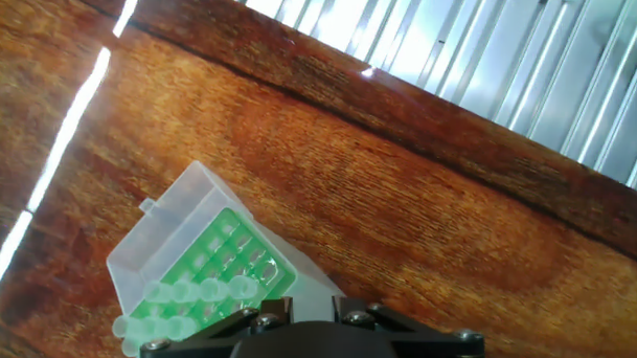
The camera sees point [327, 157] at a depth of 478 mm.
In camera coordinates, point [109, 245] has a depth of 470 mm.
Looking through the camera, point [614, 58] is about 491 mm away.
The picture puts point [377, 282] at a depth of 480 mm.
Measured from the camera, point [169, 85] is 473 mm away.
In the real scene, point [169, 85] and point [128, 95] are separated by 42 mm, point to point.
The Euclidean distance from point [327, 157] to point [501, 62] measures 204 mm.
